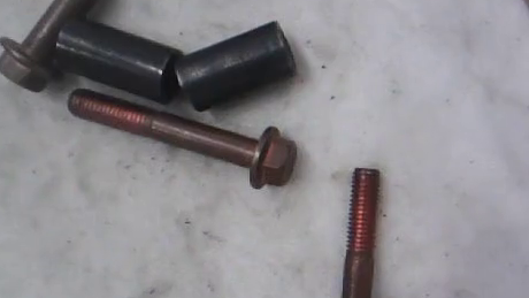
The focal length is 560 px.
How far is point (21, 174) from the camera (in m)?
0.19
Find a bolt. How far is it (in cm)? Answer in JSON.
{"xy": [269, 155], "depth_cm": 17.3}
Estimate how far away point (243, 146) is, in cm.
17.6
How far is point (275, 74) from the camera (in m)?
0.17
